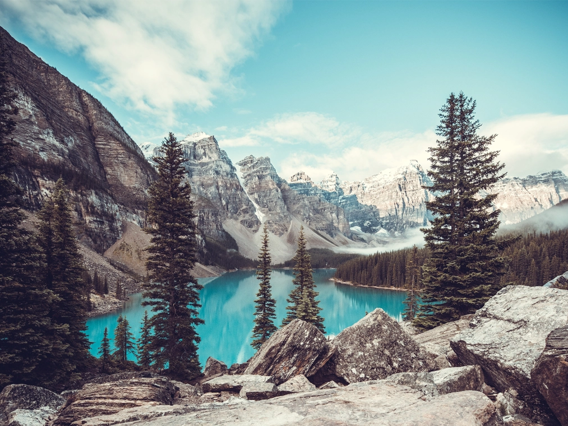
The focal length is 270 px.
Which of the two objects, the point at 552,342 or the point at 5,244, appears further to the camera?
the point at 5,244

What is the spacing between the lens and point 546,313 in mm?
6574

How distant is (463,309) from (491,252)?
11.7 feet

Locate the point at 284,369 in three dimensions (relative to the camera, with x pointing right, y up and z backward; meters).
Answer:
(0.05, -5.30, -9.30)

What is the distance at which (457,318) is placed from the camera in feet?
47.5

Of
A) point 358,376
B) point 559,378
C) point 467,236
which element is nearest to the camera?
point 559,378

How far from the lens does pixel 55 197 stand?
21598mm

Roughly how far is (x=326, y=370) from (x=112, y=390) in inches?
247

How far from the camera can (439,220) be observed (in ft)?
52.9

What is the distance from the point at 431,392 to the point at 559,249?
10207cm

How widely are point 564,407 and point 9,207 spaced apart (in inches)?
798

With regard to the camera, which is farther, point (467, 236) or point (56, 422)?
point (467, 236)

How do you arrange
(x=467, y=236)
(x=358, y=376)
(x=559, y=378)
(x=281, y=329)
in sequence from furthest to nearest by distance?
1. (x=467, y=236)
2. (x=281, y=329)
3. (x=358, y=376)
4. (x=559, y=378)

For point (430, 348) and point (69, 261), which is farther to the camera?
point (69, 261)

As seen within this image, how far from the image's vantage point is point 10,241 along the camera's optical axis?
12889 millimetres

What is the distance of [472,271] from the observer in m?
14.9

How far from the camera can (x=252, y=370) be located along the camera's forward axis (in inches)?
394

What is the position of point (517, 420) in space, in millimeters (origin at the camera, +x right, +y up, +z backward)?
(3895, -3440, -4382)

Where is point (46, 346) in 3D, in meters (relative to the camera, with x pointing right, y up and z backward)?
(-11.79, -6.68, -14.26)

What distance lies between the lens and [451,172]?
1625 centimetres

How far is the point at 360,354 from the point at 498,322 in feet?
13.8

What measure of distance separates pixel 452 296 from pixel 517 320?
8982mm

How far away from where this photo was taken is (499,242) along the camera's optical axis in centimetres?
1472
